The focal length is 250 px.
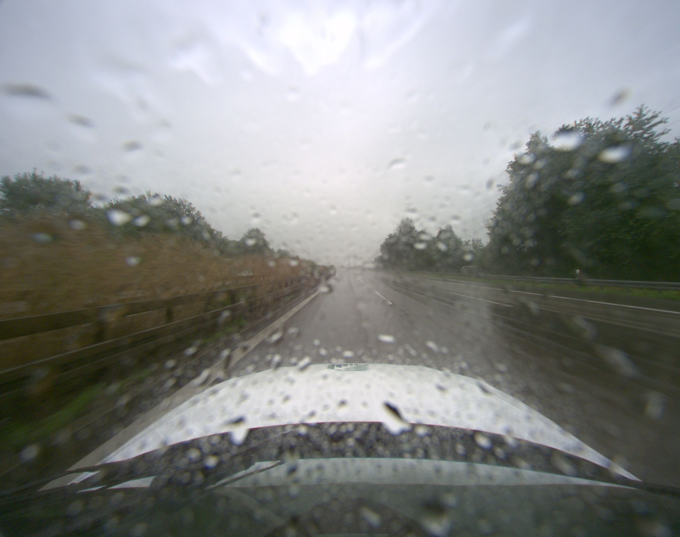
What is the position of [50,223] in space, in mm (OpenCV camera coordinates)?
(-3678, -531, 3176)

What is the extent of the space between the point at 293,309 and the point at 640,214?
24792mm

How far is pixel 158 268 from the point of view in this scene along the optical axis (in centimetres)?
447

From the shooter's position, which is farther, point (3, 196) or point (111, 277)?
point (3, 196)

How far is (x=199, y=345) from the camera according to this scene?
4709mm

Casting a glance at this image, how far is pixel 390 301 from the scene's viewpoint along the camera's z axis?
11.4 metres

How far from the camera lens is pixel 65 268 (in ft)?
10.1

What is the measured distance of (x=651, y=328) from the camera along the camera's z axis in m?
5.92

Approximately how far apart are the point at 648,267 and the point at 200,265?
31.4 meters

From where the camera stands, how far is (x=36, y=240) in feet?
9.51

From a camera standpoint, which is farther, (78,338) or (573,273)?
(573,273)

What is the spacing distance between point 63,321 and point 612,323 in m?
10.9

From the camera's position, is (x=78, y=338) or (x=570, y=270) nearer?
(x=78, y=338)

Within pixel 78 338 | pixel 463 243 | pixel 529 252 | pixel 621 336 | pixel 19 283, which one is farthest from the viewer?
pixel 463 243

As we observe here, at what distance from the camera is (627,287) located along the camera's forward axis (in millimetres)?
13261

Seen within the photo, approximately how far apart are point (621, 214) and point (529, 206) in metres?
7.31

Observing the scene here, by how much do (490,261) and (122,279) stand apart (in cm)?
4586

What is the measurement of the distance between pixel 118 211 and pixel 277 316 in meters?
44.4

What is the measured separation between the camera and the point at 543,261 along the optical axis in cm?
3315

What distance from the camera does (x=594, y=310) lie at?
856 cm

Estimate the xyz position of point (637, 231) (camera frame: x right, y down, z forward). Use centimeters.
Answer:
(2066, -249, 1798)

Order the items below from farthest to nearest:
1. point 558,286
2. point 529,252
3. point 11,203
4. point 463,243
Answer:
1. point 463,243
2. point 529,252
3. point 11,203
4. point 558,286

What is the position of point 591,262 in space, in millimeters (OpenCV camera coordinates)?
(22221, -393, 22862)
